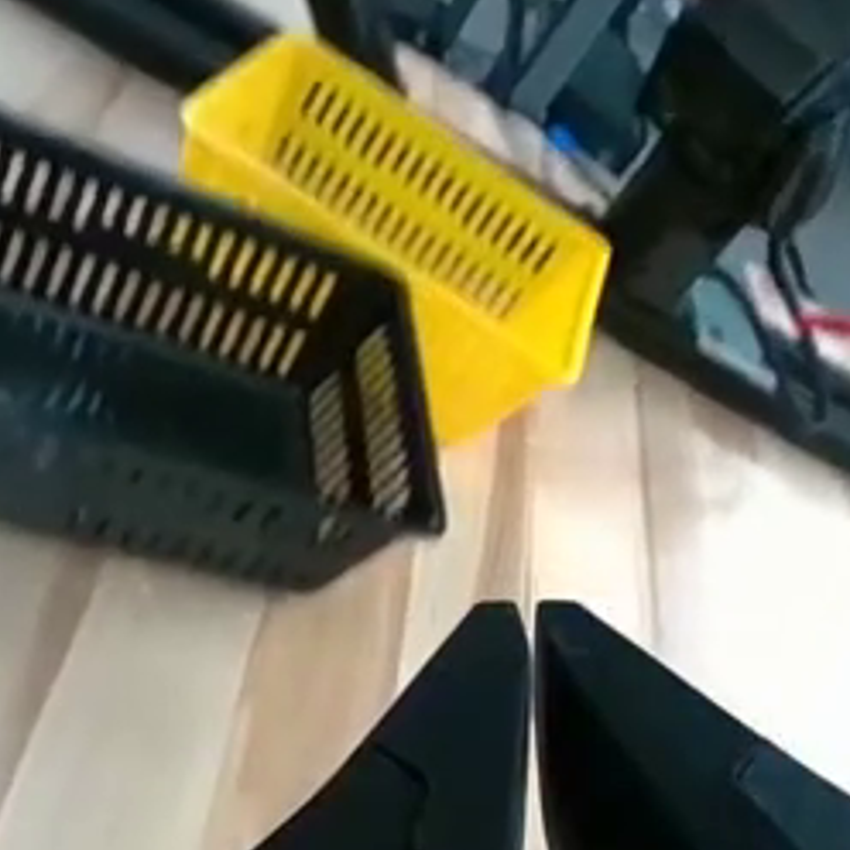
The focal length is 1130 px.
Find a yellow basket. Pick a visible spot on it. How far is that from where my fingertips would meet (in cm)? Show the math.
Where the fingertips would meet: at (552, 672), depth: about 10.9 cm
Yellow basket: at (310, 142), depth: about 44.9 cm
Ahead = object depth - fingertip depth = 44.9 - 10.9 = 34.0 cm
Right of the fingertips: about -6.4 cm
Down from the fingertips: about -15.4 cm
Distance = sqrt(ahead^2 + right^2 + down^2) = sqrt(34.0^2 + (-6.4)^2 + (-15.4)^2) = 37.9 cm
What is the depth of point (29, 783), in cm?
24.3
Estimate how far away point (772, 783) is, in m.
0.070
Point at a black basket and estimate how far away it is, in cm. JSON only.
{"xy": [114, 371], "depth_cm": 33.8}
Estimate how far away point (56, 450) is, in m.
0.254
